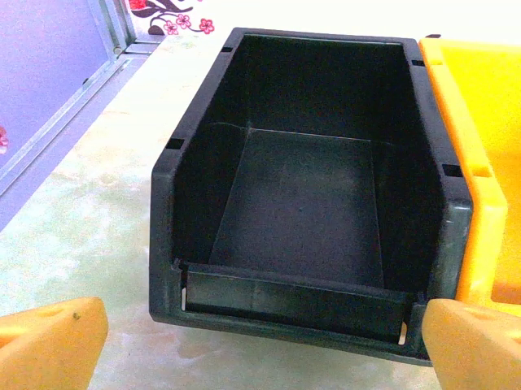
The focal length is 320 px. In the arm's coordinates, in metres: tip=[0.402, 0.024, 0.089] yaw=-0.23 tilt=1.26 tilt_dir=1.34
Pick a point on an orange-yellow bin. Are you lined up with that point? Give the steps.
Orange-yellow bin: pixel (480, 146)
Where the gripper would land if lowered vertically: (264, 366)
Offset right in the picture ≈ 0.088 m
Offset up in the picture ≈ 0.062 m
Picture right, in the arm's axes = (cos(yaw), sin(yaw)) = (cos(-0.23), sin(-0.23)) = (0.974, -0.228)
Picture up, in the arm's axes = (-sin(yaw), cos(yaw)) = (0.228, 0.974)
Move = offset right · picture right + offset up · picture up = 0.088 · (0.974, -0.228) + 0.062 · (0.228, 0.974) = (0.100, 0.040) m
Goal = tip + move = (0.402, 0.024) + (0.100, 0.040) = (0.502, 0.064) m
Length of the move = √(0.100² + 0.040²) = 0.108 m
Lined up (within 0.02 m)? 0.108 ≥ 0.02, so no
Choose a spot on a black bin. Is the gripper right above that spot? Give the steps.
Black bin: pixel (301, 203)
Where the gripper would land if lowered vertically: (264, 366)
Offset right in the picture ≈ 0.023 m
Offset up in the picture ≈ 0.098 m
Picture right, in the arm's axes = (cos(yaw), sin(yaw)) = (cos(-0.23), sin(-0.23)) = (0.974, -0.228)
Picture up, in the arm's axes = (-sin(yaw), cos(yaw)) = (0.228, 0.974)
Move = offset right · picture right + offset up · picture up = 0.023 · (0.974, -0.228) + 0.098 · (0.228, 0.974) = (0.045, 0.090) m
Goal = tip + move = (0.402, 0.024) + (0.045, 0.090) = (0.447, 0.114) m
Length of the move = √(0.045² + 0.090²) = 0.101 m
Lined up (within 0.02 m)? 0.101 ≥ 0.02, so no
